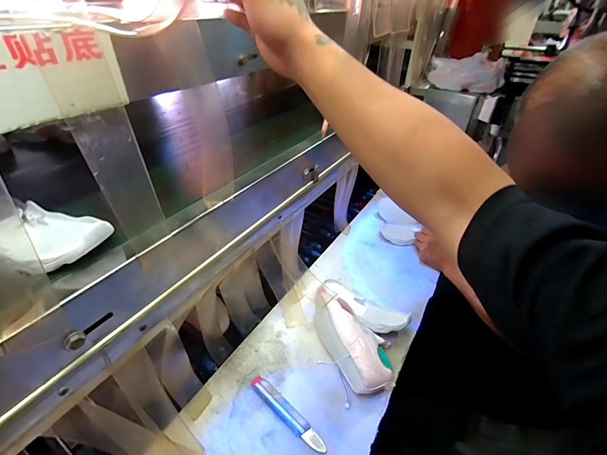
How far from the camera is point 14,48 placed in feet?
0.974

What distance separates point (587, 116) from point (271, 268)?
1.928ft

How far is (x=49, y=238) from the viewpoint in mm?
373

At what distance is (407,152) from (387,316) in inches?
17.30

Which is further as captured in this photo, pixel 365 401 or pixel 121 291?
pixel 365 401

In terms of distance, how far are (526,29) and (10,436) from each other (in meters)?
3.052

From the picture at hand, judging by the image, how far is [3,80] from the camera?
0.297m

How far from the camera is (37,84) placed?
1.046 feet

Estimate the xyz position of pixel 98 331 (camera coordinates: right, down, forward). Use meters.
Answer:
(-0.241, 0.122, 0.361)

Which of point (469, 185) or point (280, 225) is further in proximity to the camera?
point (280, 225)

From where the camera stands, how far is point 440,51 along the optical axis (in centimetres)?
126.2

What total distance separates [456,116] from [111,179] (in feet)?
3.493

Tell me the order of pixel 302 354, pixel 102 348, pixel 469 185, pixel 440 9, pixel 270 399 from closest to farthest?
1. pixel 469 185
2. pixel 102 348
3. pixel 270 399
4. pixel 302 354
5. pixel 440 9

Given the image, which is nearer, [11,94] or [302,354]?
[11,94]

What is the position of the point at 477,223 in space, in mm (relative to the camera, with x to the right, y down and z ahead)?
(156, -3, 275)

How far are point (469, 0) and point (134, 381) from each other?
6.159 ft

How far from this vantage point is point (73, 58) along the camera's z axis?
337 millimetres

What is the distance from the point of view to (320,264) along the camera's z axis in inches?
32.44

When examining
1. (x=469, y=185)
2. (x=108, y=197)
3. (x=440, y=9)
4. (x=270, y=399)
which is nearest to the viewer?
(x=469, y=185)

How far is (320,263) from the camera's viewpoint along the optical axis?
2.715 feet

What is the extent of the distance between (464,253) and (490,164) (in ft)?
0.283

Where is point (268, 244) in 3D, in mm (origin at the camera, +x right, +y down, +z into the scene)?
(-71, 34, 621)

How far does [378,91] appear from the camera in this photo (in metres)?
0.311
